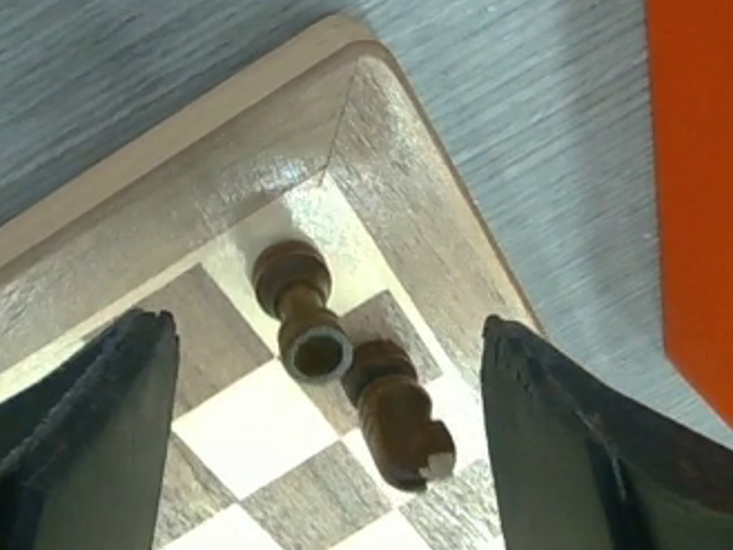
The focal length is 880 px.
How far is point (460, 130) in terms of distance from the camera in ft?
0.687

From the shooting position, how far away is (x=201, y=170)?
0.562 feet

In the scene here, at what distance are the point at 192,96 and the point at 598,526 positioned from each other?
0.136 m

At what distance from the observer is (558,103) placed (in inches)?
8.36

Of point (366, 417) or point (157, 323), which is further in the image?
point (366, 417)

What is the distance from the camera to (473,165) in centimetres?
21.5

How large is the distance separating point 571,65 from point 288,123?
0.077 metres

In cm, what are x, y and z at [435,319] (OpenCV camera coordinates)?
(1.6, 1.0, 20.5)

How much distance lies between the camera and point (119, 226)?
0.173 meters

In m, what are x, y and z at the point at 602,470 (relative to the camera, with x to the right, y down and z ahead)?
(0.022, 0.018, 0.084)

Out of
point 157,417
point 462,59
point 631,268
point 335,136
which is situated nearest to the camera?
point 157,417

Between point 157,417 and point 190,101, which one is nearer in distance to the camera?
point 157,417

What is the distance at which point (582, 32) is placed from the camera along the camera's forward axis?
20.5 centimetres

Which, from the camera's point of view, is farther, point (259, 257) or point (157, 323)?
point (259, 257)

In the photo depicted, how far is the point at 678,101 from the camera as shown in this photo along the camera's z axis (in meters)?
0.206

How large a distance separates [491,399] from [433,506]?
0.105 meters

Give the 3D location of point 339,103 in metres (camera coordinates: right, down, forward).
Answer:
(-0.005, -0.034, 0.172)

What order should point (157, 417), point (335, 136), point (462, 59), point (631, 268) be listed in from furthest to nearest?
point (631, 268)
point (462, 59)
point (335, 136)
point (157, 417)

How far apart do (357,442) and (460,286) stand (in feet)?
0.156

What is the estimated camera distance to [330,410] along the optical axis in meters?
0.210

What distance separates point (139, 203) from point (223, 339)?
3.8 centimetres

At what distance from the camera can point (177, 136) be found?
7.00 inches

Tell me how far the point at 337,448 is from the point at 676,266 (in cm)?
10.3
